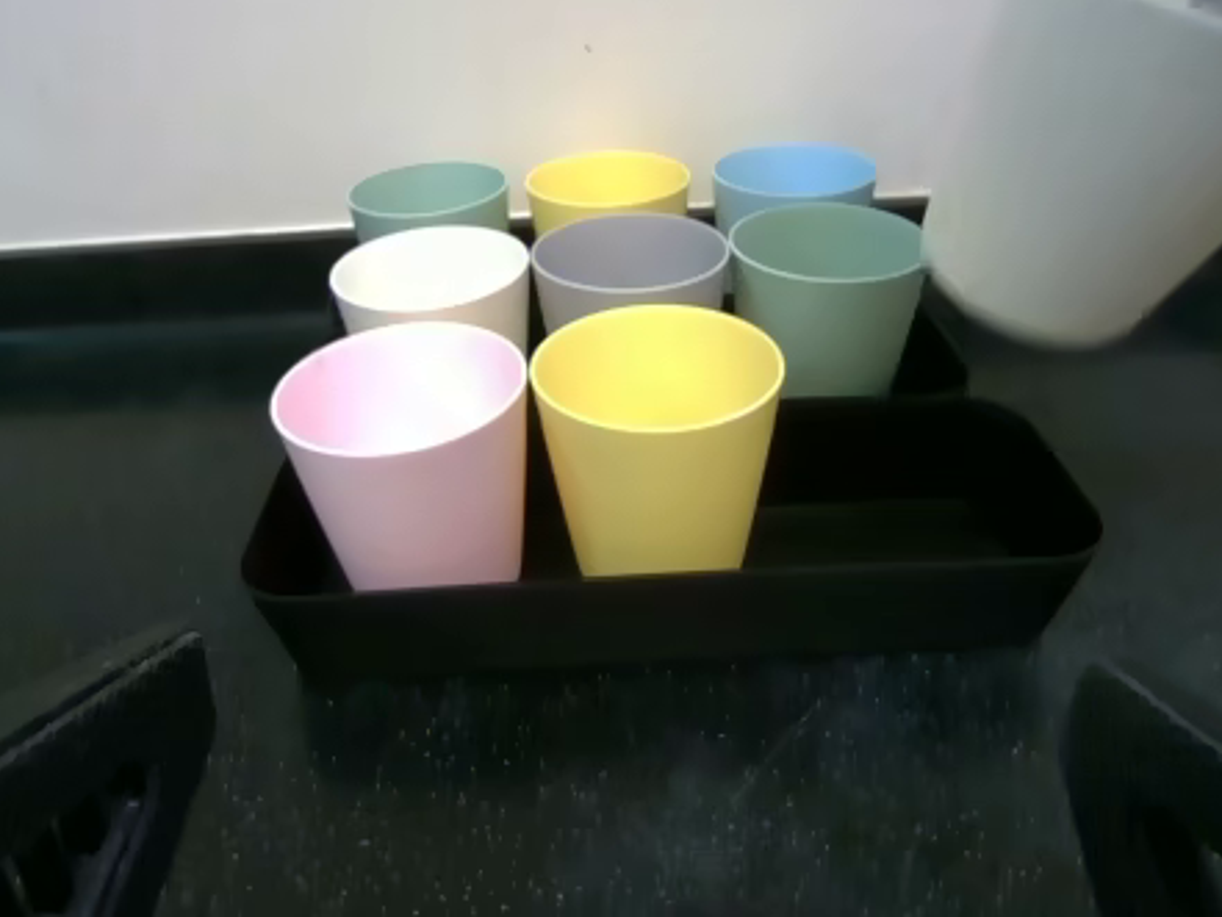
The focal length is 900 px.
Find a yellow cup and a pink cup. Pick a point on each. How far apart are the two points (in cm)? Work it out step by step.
Yellow cup: pixel (655, 375), depth ≈ 31.6 cm
Pink cup: pixel (397, 405), depth ≈ 31.2 cm
Offset in the image plane ≈ 9.0 cm
Depth offset = 31.6 - 31.2 = 0.4 cm
Straight-line distance = √(offset in the image plane² + depth offset²) = √(9.0² + 0.4²) = 9.0 cm
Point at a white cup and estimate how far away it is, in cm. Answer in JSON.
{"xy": [1159, 95], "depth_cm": 16.1}
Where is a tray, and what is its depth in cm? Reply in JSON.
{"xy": [926, 530], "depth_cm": 34.0}
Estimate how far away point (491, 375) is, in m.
0.30
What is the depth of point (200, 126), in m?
0.50
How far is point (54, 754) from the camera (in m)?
0.07
